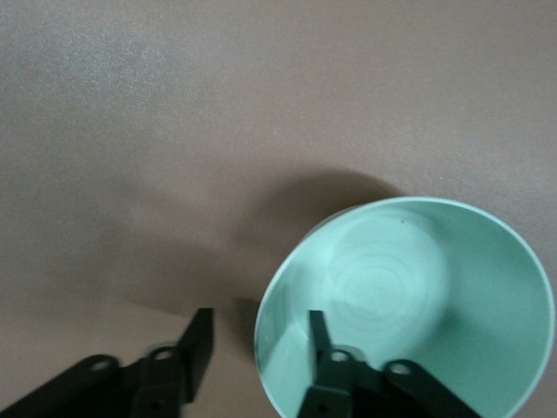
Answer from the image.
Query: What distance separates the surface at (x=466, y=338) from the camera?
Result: 16.8 centimetres
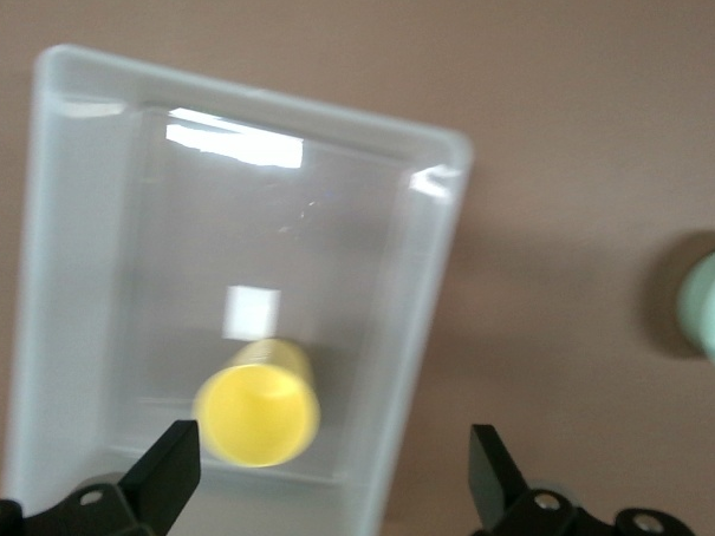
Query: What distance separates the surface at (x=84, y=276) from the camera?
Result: 33.2 centimetres
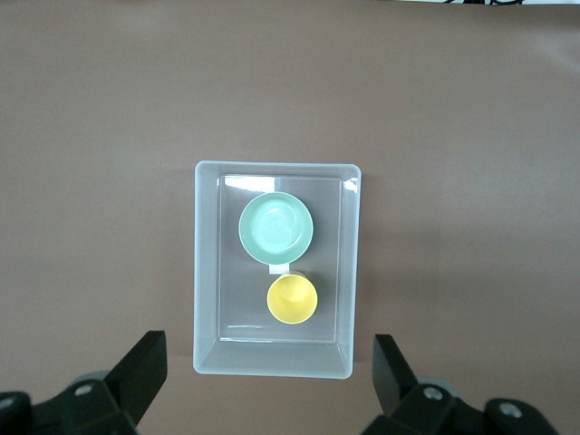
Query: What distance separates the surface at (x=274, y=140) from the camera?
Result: 61.4 centimetres
